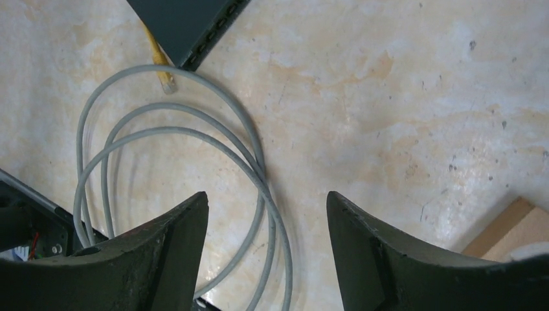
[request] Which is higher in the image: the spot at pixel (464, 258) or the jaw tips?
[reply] the jaw tips
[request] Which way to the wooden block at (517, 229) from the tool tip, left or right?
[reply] right
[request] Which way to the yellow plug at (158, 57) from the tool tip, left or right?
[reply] left
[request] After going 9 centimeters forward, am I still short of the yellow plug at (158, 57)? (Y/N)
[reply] Y
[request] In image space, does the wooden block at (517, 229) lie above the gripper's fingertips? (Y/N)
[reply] N
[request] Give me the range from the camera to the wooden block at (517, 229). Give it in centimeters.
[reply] 16.7 centimeters
